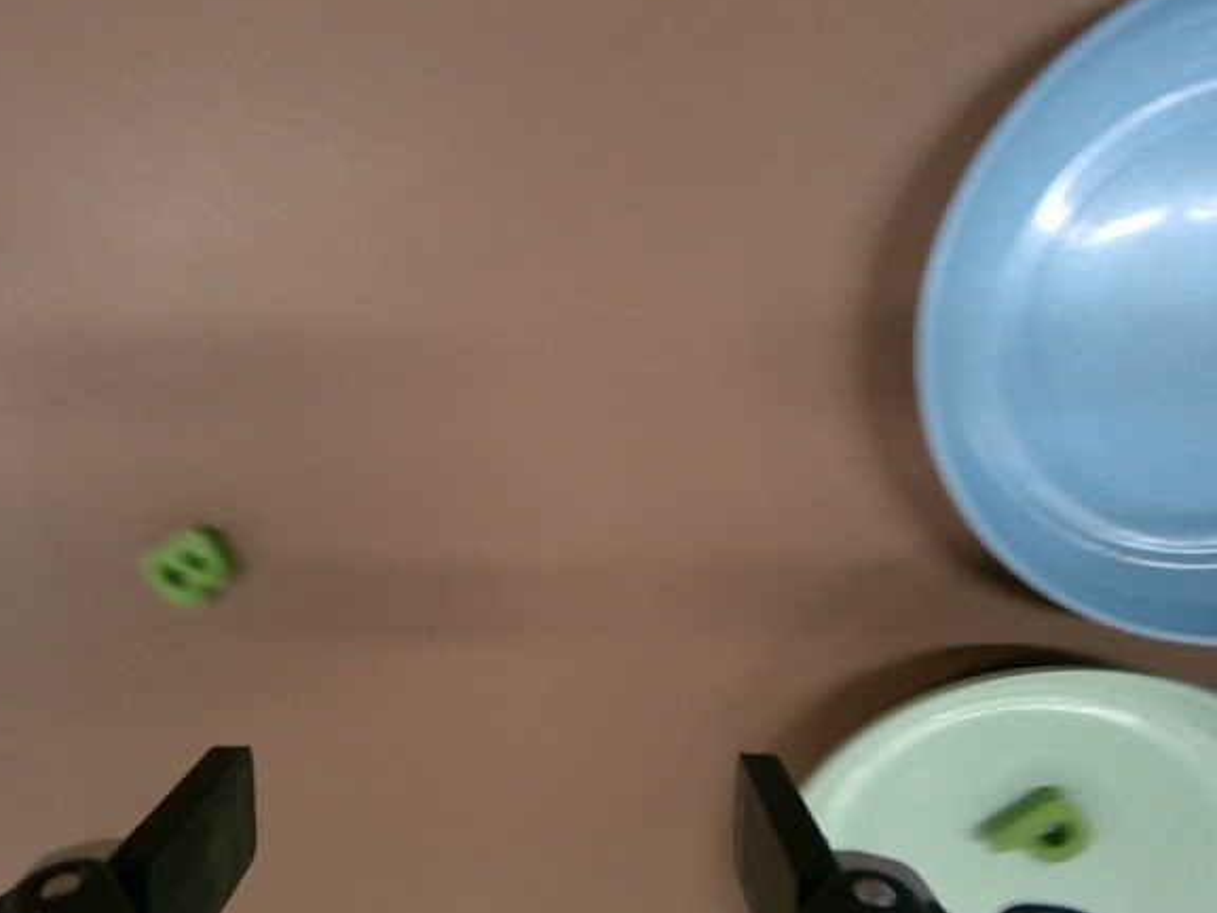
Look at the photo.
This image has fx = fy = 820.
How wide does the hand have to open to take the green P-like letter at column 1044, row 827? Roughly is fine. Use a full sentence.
The width across the green P-like letter at column 1044, row 827 works out to 3cm.

